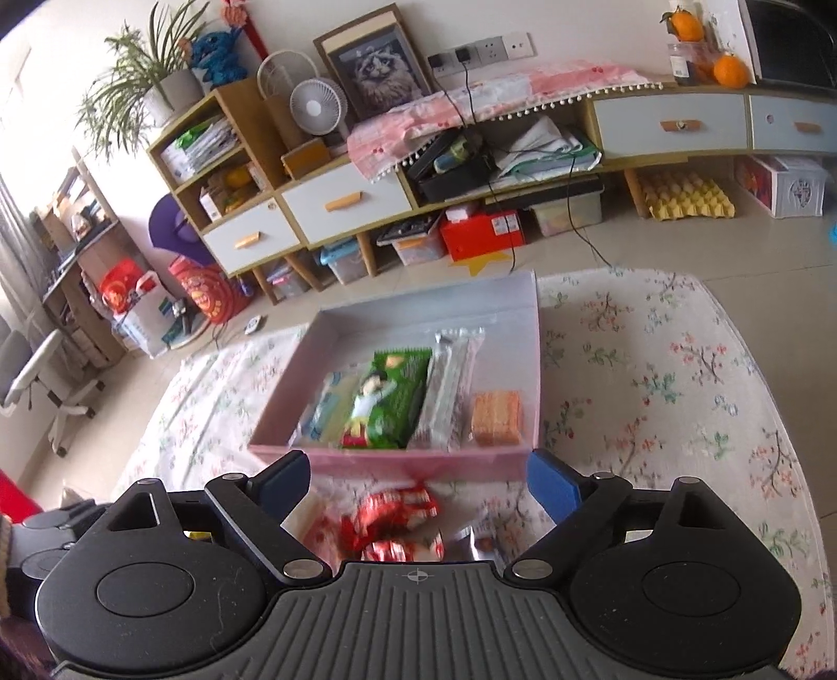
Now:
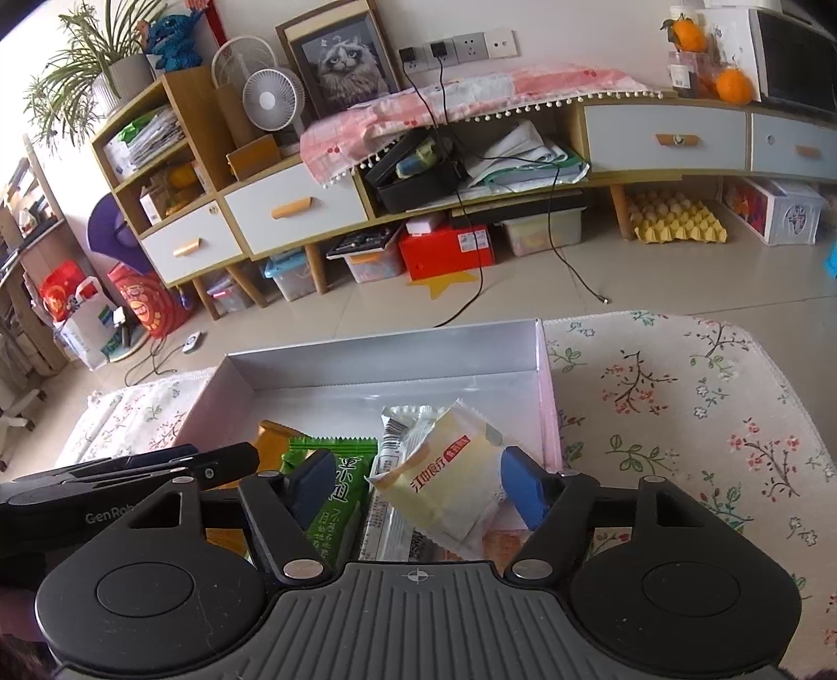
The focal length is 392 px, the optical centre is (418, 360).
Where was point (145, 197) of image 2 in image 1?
[205, 197]
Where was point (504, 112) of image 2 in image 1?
[523, 111]
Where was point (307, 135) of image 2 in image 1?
[354, 137]
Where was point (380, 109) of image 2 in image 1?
[416, 112]
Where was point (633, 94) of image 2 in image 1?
[636, 87]
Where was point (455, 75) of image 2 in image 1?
[479, 77]
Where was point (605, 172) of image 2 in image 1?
[617, 159]
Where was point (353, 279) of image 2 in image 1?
[401, 262]
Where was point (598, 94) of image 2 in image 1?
[604, 90]
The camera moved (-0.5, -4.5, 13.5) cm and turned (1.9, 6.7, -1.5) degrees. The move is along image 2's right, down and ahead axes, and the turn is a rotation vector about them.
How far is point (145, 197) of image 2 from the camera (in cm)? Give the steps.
Match in image 1: (205, 197)
Lens distortion: too large to triangulate
Depth ≈ 91.1 cm
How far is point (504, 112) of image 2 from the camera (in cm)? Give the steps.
Match in image 1: (523, 111)
Lens distortion: too large to triangulate
Depth ≈ 70.9 cm
